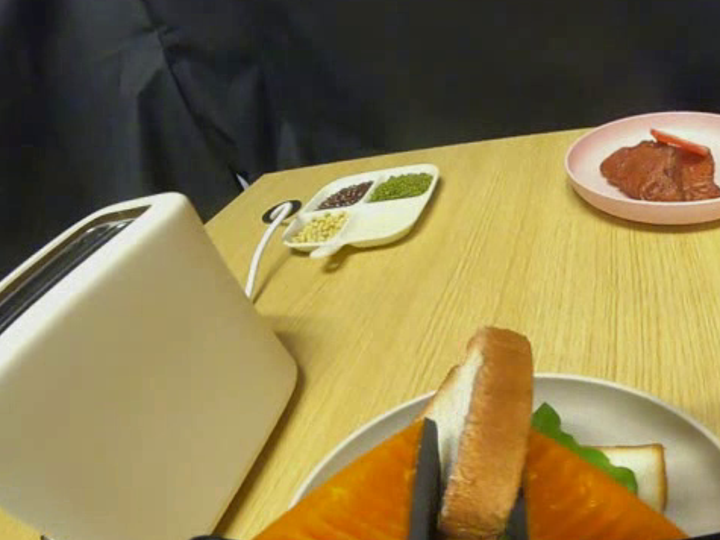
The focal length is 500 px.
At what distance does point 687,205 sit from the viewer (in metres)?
0.32

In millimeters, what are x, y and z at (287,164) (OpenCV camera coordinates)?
(-169, -263, 1084)

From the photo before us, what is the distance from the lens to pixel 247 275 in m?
0.52

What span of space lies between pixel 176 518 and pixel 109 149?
2.857 ft

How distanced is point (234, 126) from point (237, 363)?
85.4 centimetres

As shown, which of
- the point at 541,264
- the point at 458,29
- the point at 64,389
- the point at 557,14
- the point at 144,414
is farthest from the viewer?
the point at 458,29

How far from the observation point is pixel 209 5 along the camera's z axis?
2.783ft

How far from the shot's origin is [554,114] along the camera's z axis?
679mm

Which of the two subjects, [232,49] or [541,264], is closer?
[541,264]

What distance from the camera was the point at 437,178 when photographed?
21.24 inches

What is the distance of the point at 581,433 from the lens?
21.3cm

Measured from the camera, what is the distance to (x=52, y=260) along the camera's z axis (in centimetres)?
27.5

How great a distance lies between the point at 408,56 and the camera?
73.6cm

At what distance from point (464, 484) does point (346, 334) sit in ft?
0.90

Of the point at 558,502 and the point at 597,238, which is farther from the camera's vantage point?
the point at 597,238

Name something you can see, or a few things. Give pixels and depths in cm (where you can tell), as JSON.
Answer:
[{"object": "leafy greens", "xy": [625, 480]}, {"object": "white toaster", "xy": [102, 383], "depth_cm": 19.5}, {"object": "white plate", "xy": [701, 451], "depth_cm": 16.6}]

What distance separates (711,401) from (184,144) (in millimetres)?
1006

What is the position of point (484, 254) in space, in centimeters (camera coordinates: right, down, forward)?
(10.3, -1.5, 40.6)
